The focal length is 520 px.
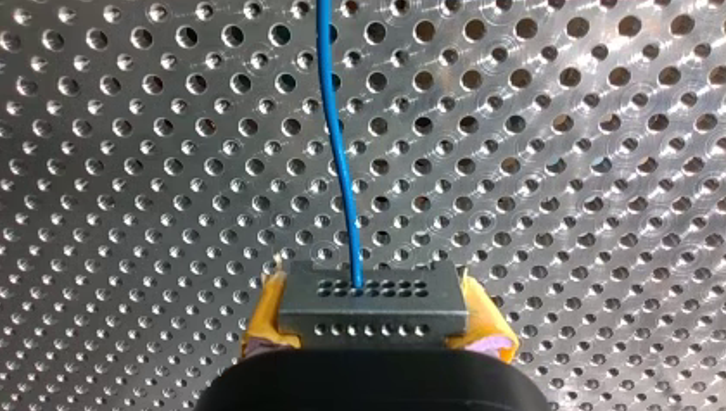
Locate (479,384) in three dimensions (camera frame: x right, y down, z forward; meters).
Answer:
(0.017, 0.027, 0.077)

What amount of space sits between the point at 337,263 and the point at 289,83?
96mm

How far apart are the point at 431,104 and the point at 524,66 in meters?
0.04

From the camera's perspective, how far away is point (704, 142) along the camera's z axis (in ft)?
0.74

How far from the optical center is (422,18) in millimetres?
212

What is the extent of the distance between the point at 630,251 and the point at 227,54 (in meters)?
0.21

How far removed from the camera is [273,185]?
0.842 feet

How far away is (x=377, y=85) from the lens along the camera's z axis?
0.23 m

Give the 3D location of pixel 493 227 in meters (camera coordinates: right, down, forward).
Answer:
(0.064, 0.011, 0.256)

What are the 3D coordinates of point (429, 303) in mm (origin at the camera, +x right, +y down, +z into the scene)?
(14, 21, 110)

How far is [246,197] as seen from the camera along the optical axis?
0.26m

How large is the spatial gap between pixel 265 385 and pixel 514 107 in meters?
0.18

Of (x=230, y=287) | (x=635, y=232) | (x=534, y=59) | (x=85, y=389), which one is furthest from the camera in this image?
(x=85, y=389)

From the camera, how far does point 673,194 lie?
240mm

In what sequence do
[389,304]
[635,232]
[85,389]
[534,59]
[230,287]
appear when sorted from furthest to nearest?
1. [85,389]
2. [230,287]
3. [635,232]
4. [534,59]
5. [389,304]

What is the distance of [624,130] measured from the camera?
0.23 metres

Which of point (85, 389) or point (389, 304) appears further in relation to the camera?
point (85, 389)

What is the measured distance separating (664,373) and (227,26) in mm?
294

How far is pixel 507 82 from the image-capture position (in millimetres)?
222

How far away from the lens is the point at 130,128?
0.824 ft

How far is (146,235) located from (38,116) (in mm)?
75

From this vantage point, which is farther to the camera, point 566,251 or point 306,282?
point 566,251

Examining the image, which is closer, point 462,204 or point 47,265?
point 462,204
